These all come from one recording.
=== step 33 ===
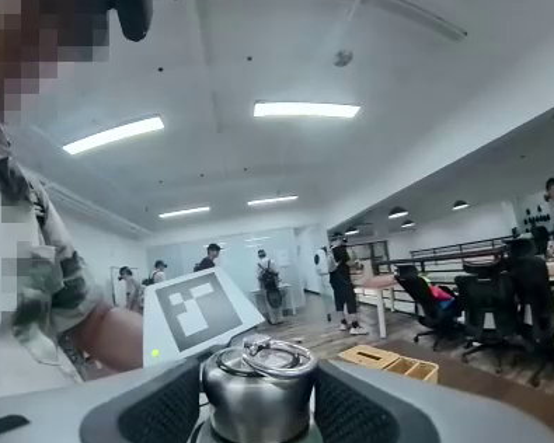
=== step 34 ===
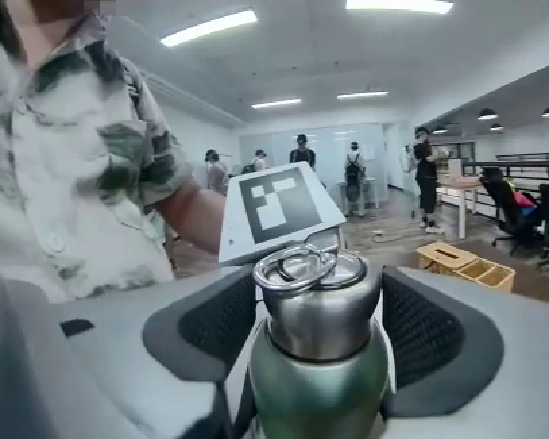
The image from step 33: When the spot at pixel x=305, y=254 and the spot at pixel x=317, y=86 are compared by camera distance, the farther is the spot at pixel x=305, y=254.
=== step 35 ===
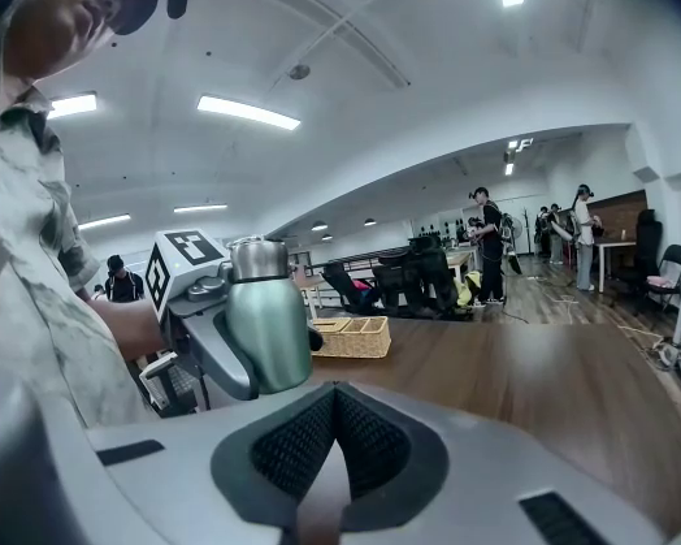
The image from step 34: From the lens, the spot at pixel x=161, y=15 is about 6.4 feet away.
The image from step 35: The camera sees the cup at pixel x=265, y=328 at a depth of 0.5 feet.
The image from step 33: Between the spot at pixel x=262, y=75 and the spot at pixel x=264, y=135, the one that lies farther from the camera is the spot at pixel x=264, y=135.
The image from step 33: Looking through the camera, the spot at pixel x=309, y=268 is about 20.3 feet away.
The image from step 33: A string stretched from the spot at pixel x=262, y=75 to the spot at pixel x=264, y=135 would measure 4.5 feet.
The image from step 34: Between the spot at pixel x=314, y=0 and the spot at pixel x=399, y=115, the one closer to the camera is the spot at pixel x=314, y=0.
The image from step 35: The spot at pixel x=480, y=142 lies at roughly 6.4 feet from the camera.
